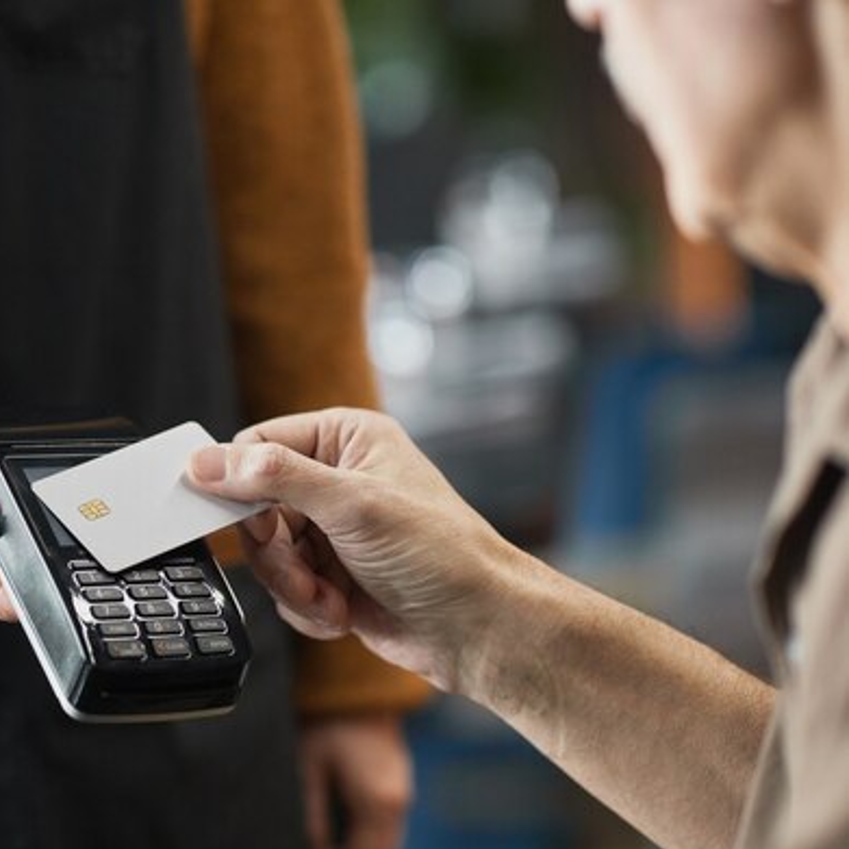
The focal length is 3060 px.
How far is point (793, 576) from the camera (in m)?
1.025
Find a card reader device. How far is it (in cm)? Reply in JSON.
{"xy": [87, 604], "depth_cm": 112.2}
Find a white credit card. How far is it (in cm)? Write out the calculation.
Location: (140, 500)
Endpoints: (53, 511), (263, 504)
Size in pixels = √((263 − 53)² + (511 − 504)²) = 210 px
Actual size ≈ 8.1 cm
Depth = focal length × actual size ÷ size in pixels = 3060 × 8.1 ÷ 210 = 118.0 cm
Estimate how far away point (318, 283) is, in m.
1.480
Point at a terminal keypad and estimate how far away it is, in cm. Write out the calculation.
Location: (153, 611)
Endpoints: (72, 585), (229, 630)
Size in pixels = √((229 − 72)² + (630 − 585)²) = 163 px
Actual size ≈ 6.0 cm
Depth = focal length × actual size ÷ size in pixels = 3060 × 6.0 ÷ 163 = 112.6 cm
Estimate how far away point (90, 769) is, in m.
1.321
